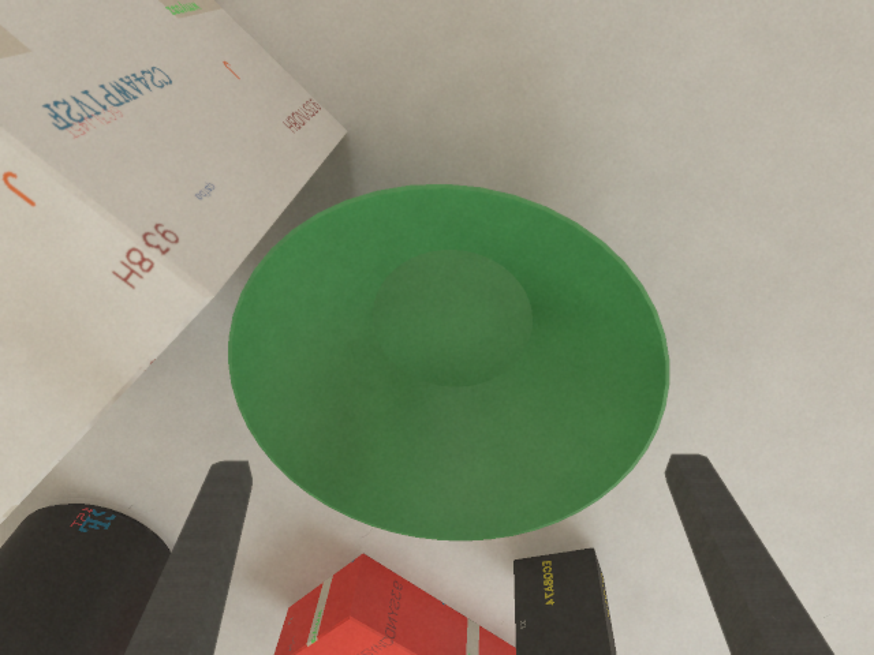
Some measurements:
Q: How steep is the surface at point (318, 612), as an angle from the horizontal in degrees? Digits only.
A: 90
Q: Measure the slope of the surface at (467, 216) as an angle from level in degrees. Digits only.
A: 48
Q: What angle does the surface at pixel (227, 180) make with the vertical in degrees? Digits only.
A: 0
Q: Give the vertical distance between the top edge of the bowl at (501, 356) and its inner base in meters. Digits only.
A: 0.037
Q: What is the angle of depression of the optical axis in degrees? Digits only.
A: 58
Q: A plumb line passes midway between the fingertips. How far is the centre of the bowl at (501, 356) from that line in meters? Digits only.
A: 0.017
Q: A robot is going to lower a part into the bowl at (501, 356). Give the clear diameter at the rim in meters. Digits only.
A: 0.115
